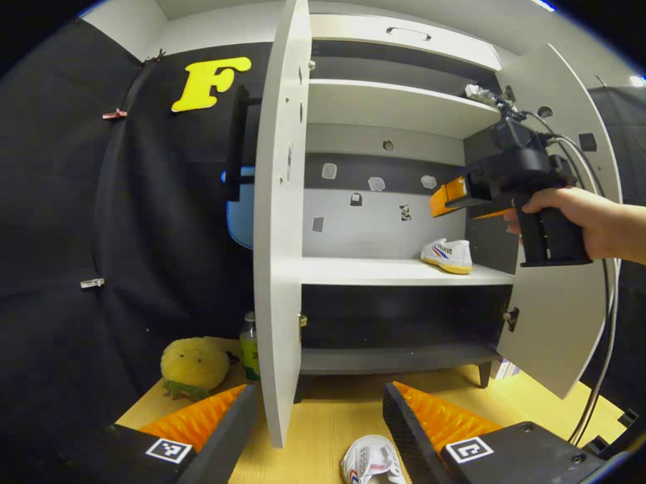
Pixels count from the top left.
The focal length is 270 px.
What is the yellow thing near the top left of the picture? It is a yellow letter F against a black cloth.
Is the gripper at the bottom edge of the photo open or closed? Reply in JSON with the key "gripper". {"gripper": "open"}
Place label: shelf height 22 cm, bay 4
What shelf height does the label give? 22 cm
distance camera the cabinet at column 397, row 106 533 millimeters
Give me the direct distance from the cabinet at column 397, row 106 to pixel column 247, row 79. 638 millimeters
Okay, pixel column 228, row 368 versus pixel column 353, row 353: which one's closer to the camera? Pixel column 353, row 353
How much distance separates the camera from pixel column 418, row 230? 730 millimeters
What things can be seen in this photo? There is an open cabinet, two shoes, a yellow letter F, a round yellow plush toy, a bottle, and a hand holding a gripper device.
